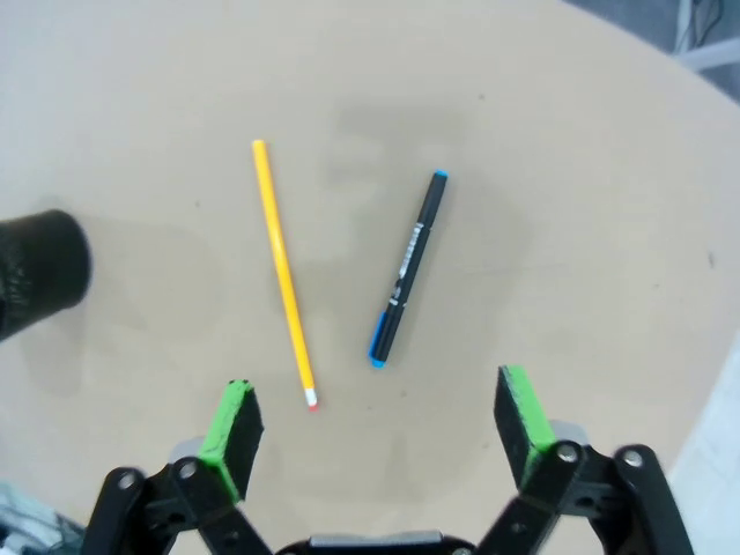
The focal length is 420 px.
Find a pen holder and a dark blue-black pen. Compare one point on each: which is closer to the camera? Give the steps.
Pen holder: pixel (44, 253), depth ≈ 21.7 cm
Dark blue-black pen: pixel (389, 320), depth ≈ 26.7 cm
Compare the depths: 21.7 < 26.7
Closer: pen holder
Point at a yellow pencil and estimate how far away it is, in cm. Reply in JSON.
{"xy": [258, 147], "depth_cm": 24.5}
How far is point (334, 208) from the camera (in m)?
0.258
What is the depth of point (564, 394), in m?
0.289
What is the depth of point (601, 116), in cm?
24.0
